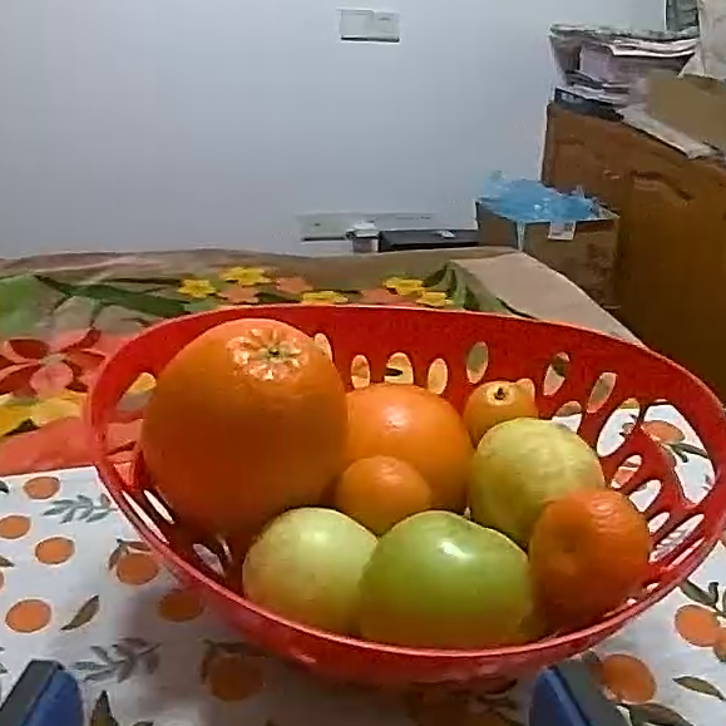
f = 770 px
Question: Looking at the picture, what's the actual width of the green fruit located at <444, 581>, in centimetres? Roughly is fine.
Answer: About 5 cm.

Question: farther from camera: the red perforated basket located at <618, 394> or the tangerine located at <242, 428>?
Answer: The red perforated basket.

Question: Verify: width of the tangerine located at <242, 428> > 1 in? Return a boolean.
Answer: True

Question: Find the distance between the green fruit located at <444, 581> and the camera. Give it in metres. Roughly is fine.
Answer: About 0.22 m.

